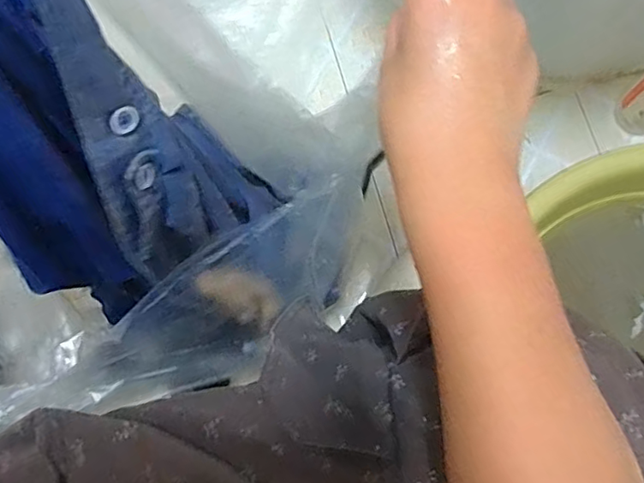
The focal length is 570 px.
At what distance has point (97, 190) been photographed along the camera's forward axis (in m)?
0.341

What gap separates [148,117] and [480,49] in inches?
7.98

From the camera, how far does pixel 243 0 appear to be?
1.018 feet

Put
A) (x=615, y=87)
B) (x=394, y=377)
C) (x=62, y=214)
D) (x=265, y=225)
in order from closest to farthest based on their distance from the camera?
(x=394, y=377) < (x=62, y=214) < (x=265, y=225) < (x=615, y=87)

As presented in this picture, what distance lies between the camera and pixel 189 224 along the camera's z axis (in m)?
0.414

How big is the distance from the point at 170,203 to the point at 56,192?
0.076 meters

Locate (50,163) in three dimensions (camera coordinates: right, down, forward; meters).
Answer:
(-0.147, -0.042, 0.320)

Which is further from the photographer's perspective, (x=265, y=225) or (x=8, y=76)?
(x=265, y=225)

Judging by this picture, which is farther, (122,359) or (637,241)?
(637,241)

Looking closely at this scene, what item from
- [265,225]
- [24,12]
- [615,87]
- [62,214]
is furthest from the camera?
[615,87]

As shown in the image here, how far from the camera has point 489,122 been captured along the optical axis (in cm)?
23.9

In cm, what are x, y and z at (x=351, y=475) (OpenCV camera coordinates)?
(1.4, 11.3, 27.6)

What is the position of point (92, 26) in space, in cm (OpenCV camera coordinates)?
(-11.3, -10.6, 29.1)

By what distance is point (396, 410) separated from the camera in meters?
0.286

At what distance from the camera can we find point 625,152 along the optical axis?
23.04 inches

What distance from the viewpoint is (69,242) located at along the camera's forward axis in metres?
0.379

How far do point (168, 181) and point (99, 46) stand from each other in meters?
0.105

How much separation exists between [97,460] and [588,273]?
588 millimetres

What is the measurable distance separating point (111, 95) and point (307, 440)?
207mm

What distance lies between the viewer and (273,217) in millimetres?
400

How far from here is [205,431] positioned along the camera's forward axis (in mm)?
342

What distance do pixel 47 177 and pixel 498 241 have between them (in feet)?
0.811

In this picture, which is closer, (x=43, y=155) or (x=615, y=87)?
(x=43, y=155)
